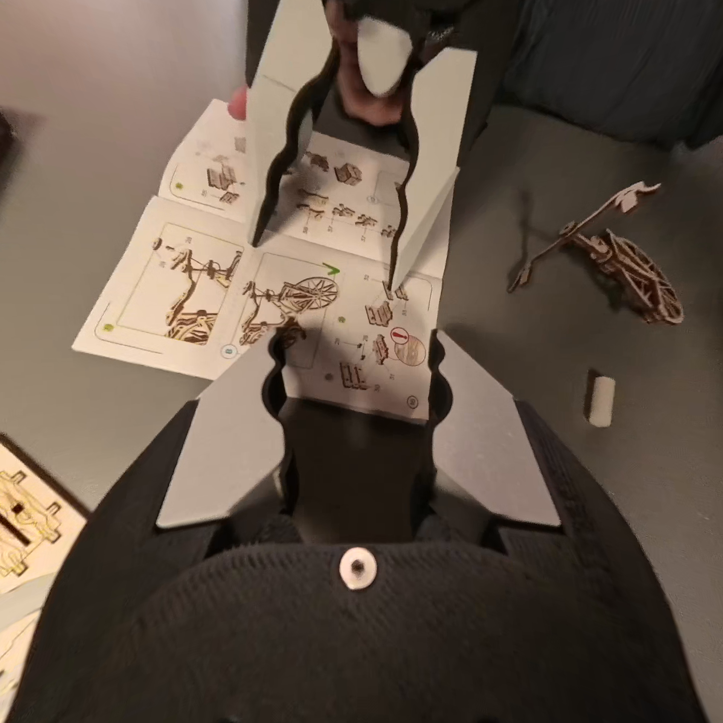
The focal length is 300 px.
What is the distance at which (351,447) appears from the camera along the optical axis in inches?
5.61

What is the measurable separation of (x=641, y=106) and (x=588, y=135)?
0.034 m

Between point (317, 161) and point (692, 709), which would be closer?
point (692, 709)

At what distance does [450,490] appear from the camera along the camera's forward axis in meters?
0.068

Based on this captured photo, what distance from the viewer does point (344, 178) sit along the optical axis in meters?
0.193

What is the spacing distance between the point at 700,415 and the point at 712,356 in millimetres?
49

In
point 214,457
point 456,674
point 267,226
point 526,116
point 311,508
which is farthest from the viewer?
point 526,116

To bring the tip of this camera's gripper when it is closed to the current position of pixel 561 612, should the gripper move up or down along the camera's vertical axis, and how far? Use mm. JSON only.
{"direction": "down", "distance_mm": 53}

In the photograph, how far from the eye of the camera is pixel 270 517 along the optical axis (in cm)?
6.9

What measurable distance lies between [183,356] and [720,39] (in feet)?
1.231

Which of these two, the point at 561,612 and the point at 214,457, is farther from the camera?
the point at 214,457

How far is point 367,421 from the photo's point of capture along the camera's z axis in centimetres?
14.8

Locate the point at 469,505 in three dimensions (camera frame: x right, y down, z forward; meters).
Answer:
(0.023, 0.031, 0.065)

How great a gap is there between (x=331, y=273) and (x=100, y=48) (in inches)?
8.15

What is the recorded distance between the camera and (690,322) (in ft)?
0.690

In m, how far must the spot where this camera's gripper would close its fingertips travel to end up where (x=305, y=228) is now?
0.074

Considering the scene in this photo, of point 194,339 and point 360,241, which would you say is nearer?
point 194,339

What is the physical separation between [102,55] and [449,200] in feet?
0.767

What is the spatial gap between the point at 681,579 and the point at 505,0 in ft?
0.891

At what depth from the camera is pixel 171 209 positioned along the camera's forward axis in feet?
0.535

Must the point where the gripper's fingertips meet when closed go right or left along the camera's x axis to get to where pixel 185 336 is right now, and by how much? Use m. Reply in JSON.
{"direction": "left", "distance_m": 0.084}

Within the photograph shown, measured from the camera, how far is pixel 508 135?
0.783 feet

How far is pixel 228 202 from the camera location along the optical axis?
0.562ft

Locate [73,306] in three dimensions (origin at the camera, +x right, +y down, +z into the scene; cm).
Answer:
(-13.2, -2.5, 13.9)

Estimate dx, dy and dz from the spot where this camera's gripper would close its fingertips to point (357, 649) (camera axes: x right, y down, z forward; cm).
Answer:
(-0.1, 5.5, -11.0)

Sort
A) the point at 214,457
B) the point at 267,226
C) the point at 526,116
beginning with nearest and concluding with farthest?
the point at 214,457
the point at 267,226
the point at 526,116

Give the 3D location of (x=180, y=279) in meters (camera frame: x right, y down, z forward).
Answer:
(-0.091, -0.041, 0.153)
